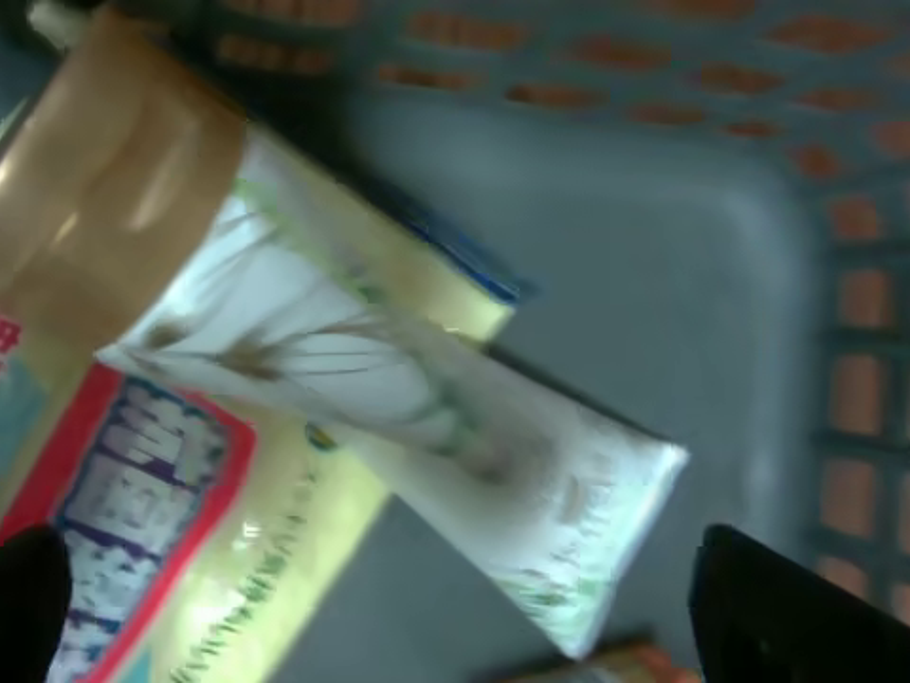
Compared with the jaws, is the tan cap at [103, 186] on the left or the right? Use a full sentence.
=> With respect to the fingers, the tan cap at [103, 186] is located on the left.
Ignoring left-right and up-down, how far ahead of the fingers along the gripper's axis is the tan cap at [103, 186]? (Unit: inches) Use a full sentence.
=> In the pointing direction, the distance still to close between the jaws and the tan cap at [103, 186] is 1.0 inches.
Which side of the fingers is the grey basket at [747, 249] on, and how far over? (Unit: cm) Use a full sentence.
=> The arm's lateral step to align the jaws with the grey basket at [747, 249] is 13.3 centimetres to the right.
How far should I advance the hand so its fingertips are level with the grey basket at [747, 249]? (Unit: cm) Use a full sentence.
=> The forward offset of the grey basket at [747, 249] from the gripper's fingertips along the approach axis is 13.7 centimetres.
